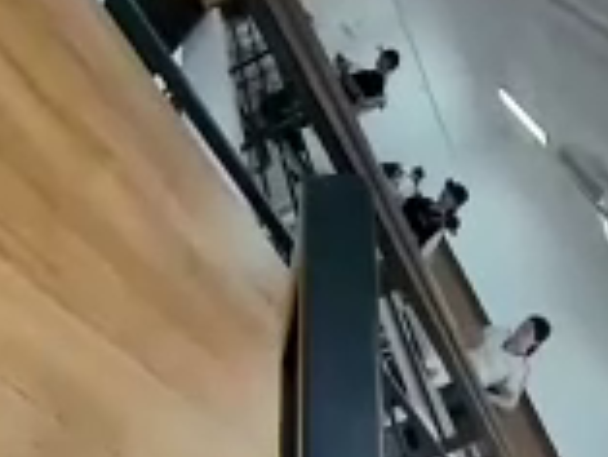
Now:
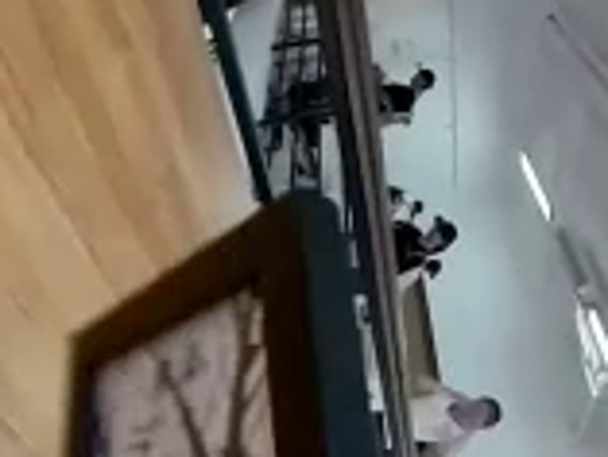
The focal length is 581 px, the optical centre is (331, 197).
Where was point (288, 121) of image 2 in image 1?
[269, 136]
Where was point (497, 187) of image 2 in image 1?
[488, 130]
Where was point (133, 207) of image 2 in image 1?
[171, 307]
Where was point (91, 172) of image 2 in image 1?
[121, 293]
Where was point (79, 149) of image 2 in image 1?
[104, 277]
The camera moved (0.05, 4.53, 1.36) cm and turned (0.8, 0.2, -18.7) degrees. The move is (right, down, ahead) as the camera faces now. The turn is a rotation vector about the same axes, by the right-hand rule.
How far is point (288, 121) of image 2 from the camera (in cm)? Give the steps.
Same point in image 1: (269, 136)
Lens distortion: small
Without the rotation = (269, 136) rotated by (-0.8, -0.2, 18.7) degrees = (289, 127)
Disparity in y = 127 - 121 = 6 px, too small to triangulate
Depth ~ 462.6 cm
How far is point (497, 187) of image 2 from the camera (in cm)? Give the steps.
Same point in image 1: (488, 130)
Lens distortion: small
Without the rotation = (488, 130) rotated by (-0.8, -0.2, 18.7) degrees = (498, 192)
Disparity in y = 192 - 187 = 5 px, too small to triangulate
Depth ~ 648.3 cm
